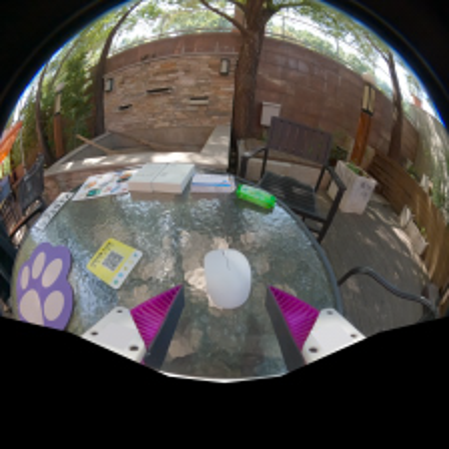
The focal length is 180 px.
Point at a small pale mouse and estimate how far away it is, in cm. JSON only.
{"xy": [227, 271], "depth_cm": 21.7}
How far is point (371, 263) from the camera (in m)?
1.191
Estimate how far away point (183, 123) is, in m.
2.618
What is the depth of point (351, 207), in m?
1.731
